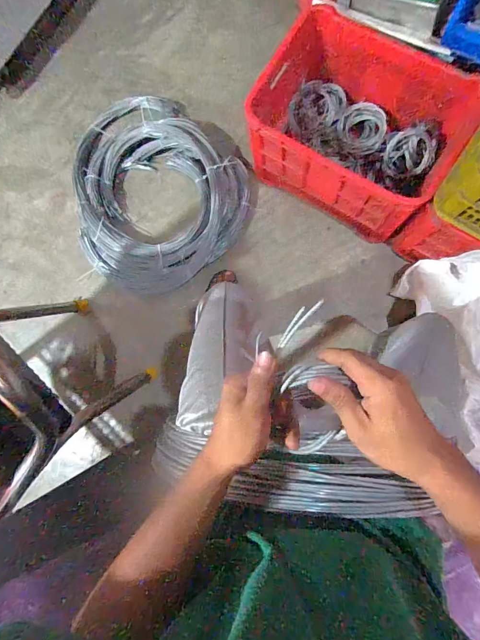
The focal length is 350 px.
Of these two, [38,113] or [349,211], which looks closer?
[349,211]

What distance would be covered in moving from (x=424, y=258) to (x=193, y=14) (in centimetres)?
126.5

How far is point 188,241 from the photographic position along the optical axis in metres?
1.153

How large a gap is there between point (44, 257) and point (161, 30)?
98.9 centimetres

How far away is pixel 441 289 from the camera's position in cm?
92.5

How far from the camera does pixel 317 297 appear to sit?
1.167 meters

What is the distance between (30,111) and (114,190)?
46.1 centimetres

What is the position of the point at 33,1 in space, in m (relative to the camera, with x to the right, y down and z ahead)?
(-0.736, -1.133, 1.226)

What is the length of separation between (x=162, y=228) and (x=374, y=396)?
1090 millimetres

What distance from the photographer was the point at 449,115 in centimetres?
95.3

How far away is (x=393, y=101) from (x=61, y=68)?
1.242 meters

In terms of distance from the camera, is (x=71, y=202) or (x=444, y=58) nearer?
(x=444, y=58)

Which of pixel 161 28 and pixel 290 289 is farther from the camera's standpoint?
pixel 161 28

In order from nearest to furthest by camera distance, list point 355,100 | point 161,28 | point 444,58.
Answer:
1. point 444,58
2. point 355,100
3. point 161,28

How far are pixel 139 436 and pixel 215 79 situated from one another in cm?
131.7

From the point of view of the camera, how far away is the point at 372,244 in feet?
3.603

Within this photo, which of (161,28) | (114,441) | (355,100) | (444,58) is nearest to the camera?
(444,58)

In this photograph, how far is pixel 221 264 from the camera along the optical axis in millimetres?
1201

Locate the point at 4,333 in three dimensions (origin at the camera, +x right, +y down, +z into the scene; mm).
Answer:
(-772, 43, 1143)

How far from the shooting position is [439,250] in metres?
0.964

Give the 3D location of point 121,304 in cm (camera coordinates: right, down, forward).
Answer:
(-41.4, -5.3, 121.1)

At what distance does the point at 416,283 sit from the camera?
97.5cm

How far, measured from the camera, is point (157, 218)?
4.041ft
